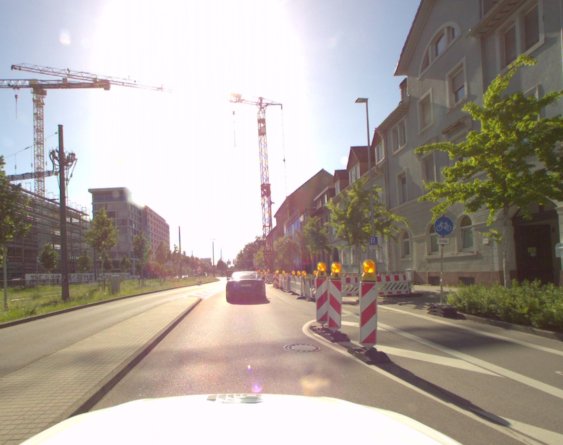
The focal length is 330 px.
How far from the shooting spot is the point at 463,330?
8.09 m

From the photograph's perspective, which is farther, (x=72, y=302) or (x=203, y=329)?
(x=72, y=302)

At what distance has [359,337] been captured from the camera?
5.82 m

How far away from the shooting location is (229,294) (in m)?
15.3

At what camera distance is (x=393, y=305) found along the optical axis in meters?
13.1

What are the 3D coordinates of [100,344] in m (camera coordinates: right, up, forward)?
(-3.51, -2.31, 5.79)

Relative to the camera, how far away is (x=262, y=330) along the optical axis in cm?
795

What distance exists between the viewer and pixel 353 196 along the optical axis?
21184 millimetres

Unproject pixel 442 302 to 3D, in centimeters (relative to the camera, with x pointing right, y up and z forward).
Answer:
(564, -291, 1281)

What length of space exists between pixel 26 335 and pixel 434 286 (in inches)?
722

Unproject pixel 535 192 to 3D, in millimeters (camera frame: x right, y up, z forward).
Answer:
(6739, 707, 10489)

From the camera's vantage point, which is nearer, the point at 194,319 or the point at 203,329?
the point at 203,329

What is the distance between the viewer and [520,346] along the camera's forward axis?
6557 mm

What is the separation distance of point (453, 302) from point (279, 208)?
6376 cm

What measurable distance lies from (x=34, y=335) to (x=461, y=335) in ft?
32.0

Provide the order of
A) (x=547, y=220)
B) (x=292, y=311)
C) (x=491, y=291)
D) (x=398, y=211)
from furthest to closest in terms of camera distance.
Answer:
(x=398, y=211) → (x=547, y=220) → (x=292, y=311) → (x=491, y=291)

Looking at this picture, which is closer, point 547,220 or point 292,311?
point 292,311

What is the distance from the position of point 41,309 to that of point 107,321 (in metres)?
4.10

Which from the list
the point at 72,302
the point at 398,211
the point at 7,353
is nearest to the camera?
the point at 7,353

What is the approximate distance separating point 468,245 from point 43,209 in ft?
278

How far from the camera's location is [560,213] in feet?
42.9

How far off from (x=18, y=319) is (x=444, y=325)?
479 inches

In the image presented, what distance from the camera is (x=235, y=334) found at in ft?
24.3
